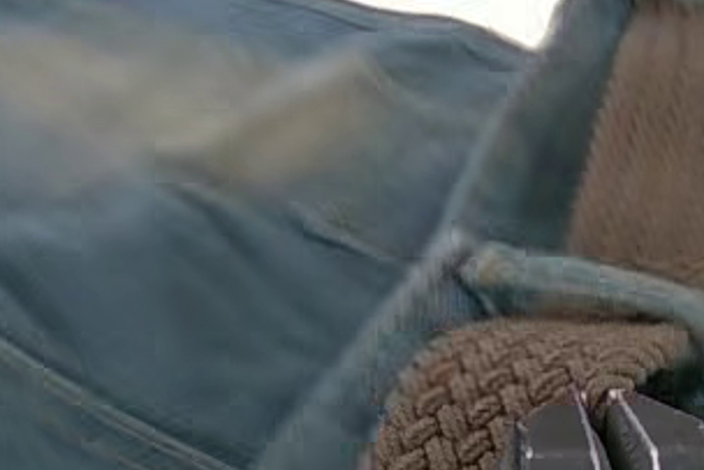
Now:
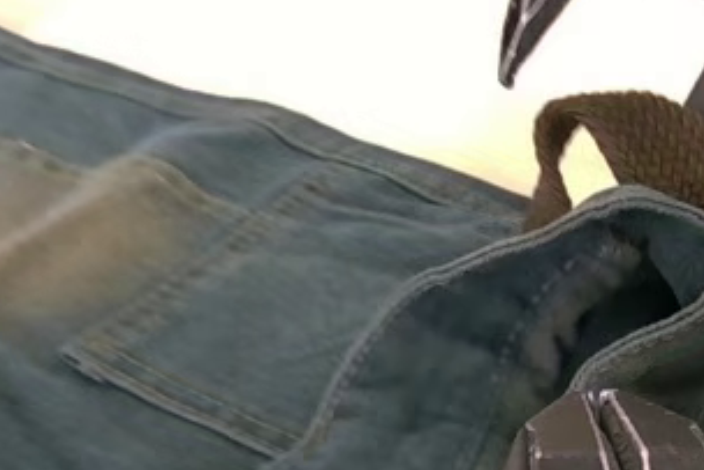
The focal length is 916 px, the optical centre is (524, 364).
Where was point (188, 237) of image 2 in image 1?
[391, 126]
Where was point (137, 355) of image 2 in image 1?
[357, 218]
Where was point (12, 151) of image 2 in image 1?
[221, 49]
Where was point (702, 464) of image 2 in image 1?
on the gripper
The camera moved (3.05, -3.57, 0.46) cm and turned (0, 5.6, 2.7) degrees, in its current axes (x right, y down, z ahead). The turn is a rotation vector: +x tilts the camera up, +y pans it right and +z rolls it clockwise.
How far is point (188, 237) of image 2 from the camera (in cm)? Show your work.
Same point in image 1: (391, 126)
Lens distortion: small
Without the rotation = (391, 126) rotated by (0, -5.6, -2.7) degrees = (287, 130)
Shift in y = 130 − 237 = -107 px
Pixels from centre = 130 − 364 = -234 px
Depth = (focal length × move down − pixels from centre × move ahead) / shift = (916 × (-3.57) − (-234) × 0.46) / (-107) = (-3270.12 − (-107.64)) / (-107) = -3162.48 / (-107) = 29.6 cm
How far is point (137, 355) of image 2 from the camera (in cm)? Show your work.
Same point in image 1: (357, 218)
Lens distortion: small
Without the rotation = (357, 218) rotated by (0, -5.6, -2.7) degrees = (256, 225)
Shift in y = 225 − 355 = -130 px
Pixels from centre = 225 − 364 = -139 px
Depth = (focal length × move down − pixels from centre × move ahead) / shift = (916 × (-3.57) − (-139) × 0.46) / (-130) = (-3270.12 − (-63.94)) / (-130) = -3206.18 / (-130) = 24.7 cm
